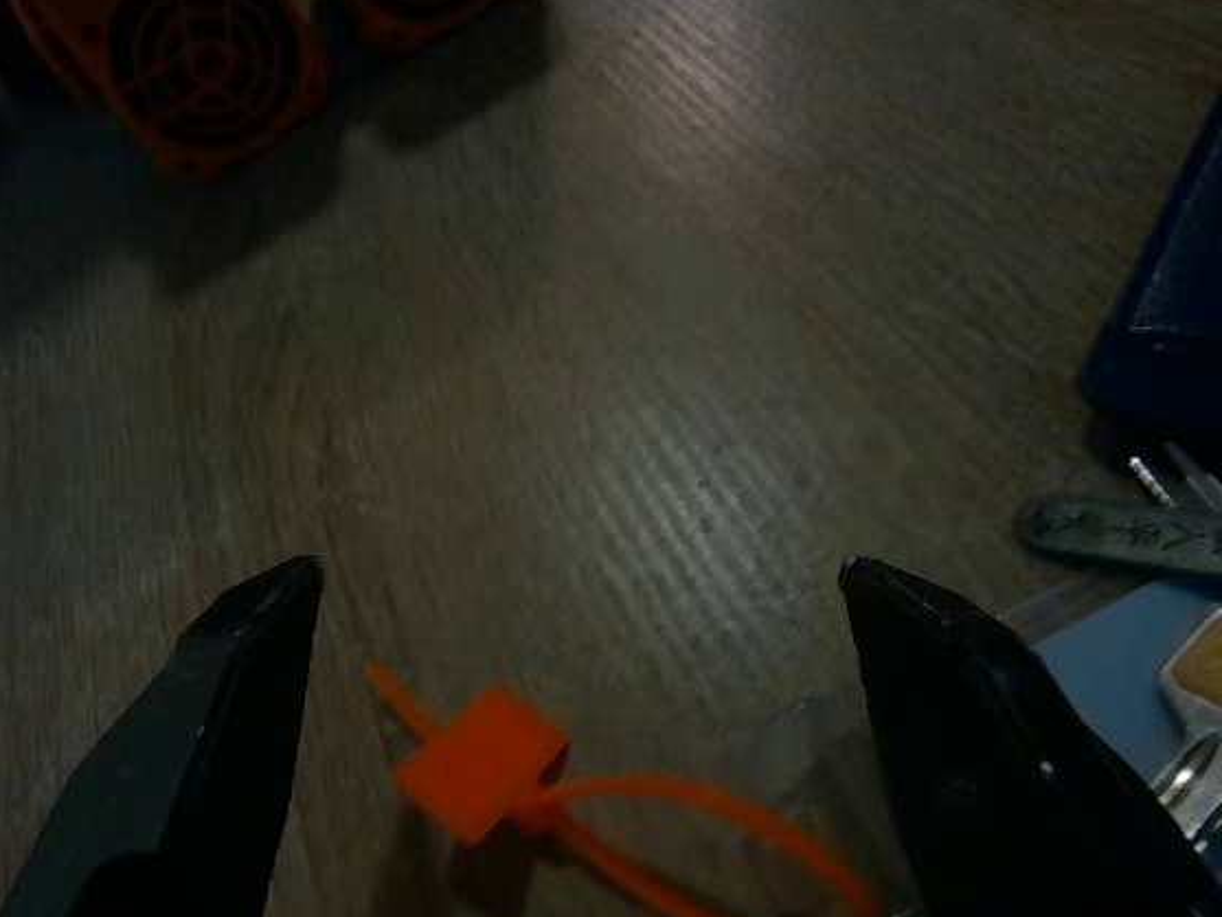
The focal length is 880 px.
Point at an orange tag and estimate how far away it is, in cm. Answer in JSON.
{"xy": [499, 753], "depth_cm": 12.6}
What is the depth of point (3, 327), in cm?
25.4
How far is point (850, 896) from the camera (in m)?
0.100
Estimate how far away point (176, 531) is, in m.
0.180
